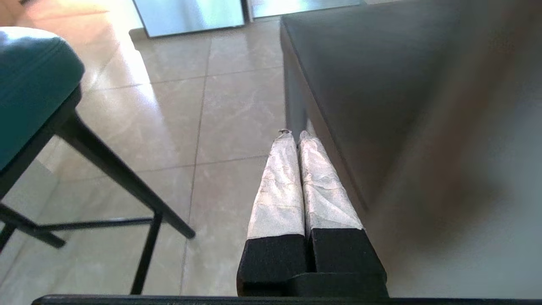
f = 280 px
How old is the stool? The photo can't show how old the stool is.
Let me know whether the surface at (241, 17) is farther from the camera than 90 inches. no
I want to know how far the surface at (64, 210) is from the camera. 36.5 inches
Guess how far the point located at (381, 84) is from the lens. 11.5 inches
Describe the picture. A gripper with two closed, light-wrapped fingers points down toward a shiny tiled floor, with a dark-legged, green-topped seat on the left and a dark piece of furniture on the right.
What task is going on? No clear task is visible; the gripper is closed and seems to be just moving or waiting above the floor.
